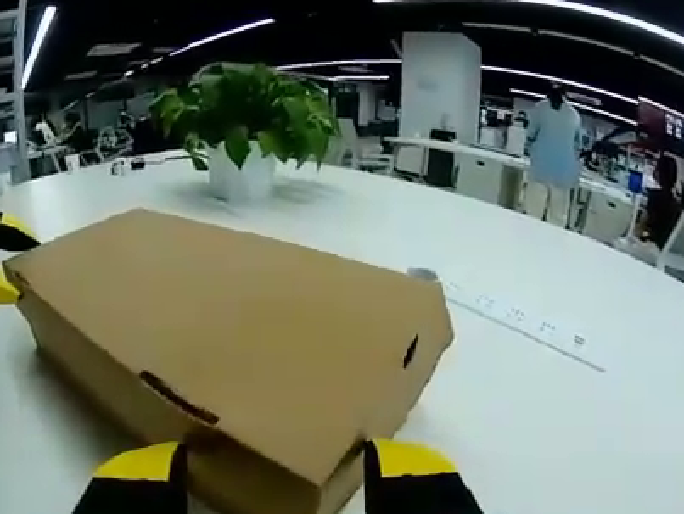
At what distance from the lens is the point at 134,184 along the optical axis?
2.913 feet

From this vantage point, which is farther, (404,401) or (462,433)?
(462,433)

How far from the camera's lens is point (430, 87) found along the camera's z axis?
513.7 cm

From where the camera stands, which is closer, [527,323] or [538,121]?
[527,323]

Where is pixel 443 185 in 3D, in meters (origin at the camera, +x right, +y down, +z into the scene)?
(1.416, -0.980, 4.733)

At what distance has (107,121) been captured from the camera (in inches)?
198.44

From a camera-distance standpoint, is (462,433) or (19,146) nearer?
(462,433)

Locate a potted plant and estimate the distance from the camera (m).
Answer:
(246, 122), 0.606 m

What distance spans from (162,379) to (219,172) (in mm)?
639

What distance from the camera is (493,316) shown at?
0.365 m

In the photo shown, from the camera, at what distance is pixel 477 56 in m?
5.092

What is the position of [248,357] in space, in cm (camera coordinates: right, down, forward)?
(-3.5, 3.8, 12.9)

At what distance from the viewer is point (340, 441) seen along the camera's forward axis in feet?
0.321

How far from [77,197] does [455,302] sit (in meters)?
0.921

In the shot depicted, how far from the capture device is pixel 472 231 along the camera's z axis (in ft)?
2.105

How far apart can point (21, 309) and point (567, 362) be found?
1.642 ft

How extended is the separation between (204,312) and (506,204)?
10.769 ft

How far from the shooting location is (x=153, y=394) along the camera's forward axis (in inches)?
4.33
